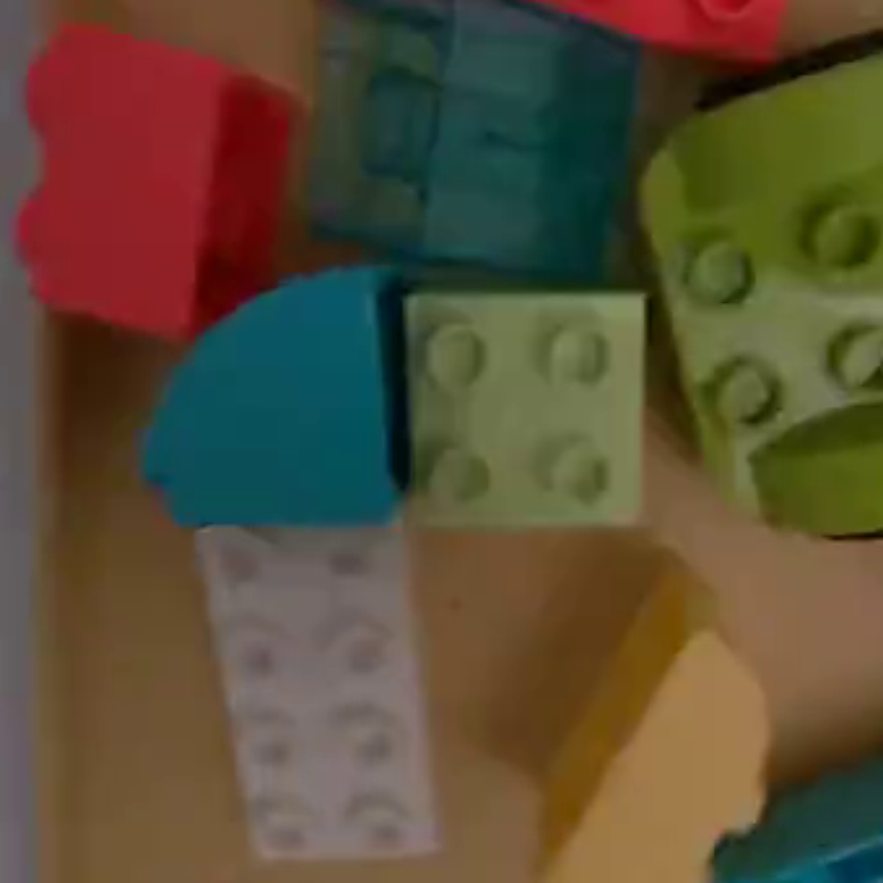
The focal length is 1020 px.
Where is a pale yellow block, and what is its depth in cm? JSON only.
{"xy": [658, 777], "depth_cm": 14.4}
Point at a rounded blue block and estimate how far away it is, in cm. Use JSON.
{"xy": [289, 416], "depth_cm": 13.0}
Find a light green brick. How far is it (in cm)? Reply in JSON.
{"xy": [528, 411], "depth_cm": 14.0}
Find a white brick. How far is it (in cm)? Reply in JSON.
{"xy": [323, 692], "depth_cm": 16.8}
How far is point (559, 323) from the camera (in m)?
0.136
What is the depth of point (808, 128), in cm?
12.1
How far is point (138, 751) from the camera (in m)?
0.178
